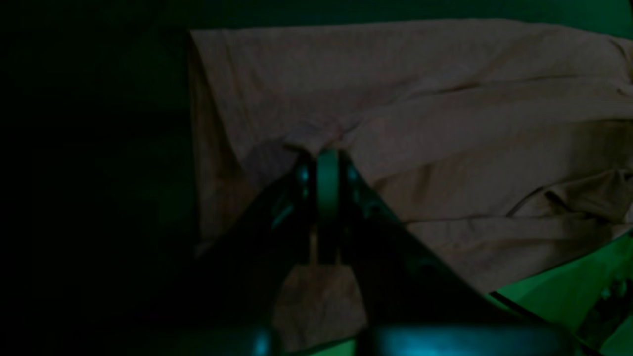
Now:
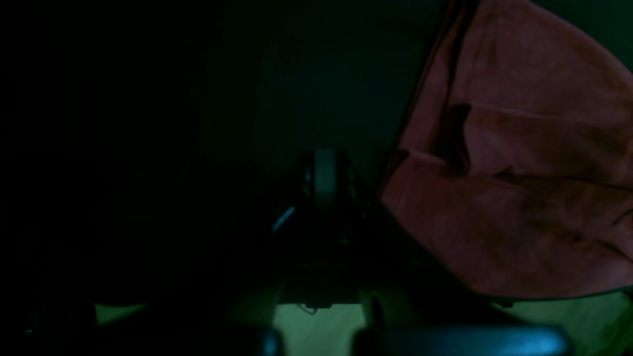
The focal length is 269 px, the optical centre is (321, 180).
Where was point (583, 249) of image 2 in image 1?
[468, 257]
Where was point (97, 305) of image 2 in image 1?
out of view
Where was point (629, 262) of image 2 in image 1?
[533, 247]
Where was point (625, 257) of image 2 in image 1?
[526, 244]
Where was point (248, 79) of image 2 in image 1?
out of view
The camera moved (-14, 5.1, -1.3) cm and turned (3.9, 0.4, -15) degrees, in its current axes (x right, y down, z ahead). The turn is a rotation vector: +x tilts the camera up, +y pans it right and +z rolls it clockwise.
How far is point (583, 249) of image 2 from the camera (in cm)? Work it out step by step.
Same point in image 1: (468, 257)
Lens distortion: small
Corrected for the turn = (468, 257) rotated by (-3.9, -0.4, 15) degrees = (442, 313)
Disparity in x = 442 - 583 = -141 px
Pixels from centre = 442 - 321 = 121 px
Depth = (focal length * move right - pixels from centre * move ahead) / disparity = (269 * (-14) - 121 * (-1.3)) / (-141) = (-3766 - (-157.3)) / (-141) = -3608.7 / (-141) = 25.6 cm
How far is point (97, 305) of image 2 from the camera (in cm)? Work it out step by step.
Same point in image 1: out of view, so can't triangulate
Estimated depth ~ 15.5 cm
